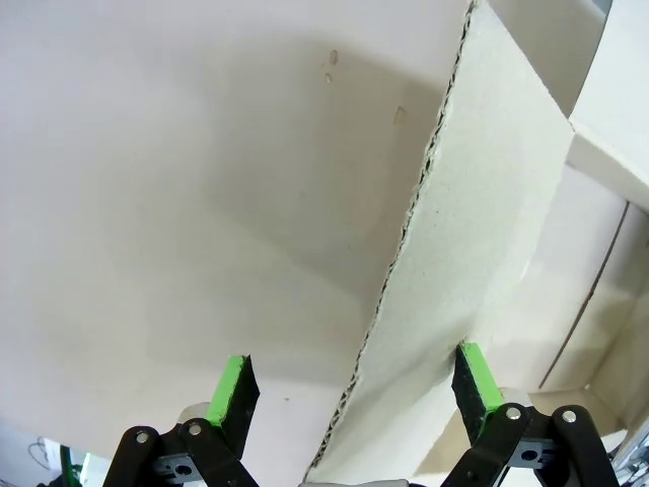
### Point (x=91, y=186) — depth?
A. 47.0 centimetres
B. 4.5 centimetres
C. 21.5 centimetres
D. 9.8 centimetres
C

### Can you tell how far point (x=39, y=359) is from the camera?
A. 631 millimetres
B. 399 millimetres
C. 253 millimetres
C

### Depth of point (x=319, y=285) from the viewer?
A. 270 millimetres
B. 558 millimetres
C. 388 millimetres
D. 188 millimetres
A

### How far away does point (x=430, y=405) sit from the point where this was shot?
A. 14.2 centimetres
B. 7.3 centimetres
A

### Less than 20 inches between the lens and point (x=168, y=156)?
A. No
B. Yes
B

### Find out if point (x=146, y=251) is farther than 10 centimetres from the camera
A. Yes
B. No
A

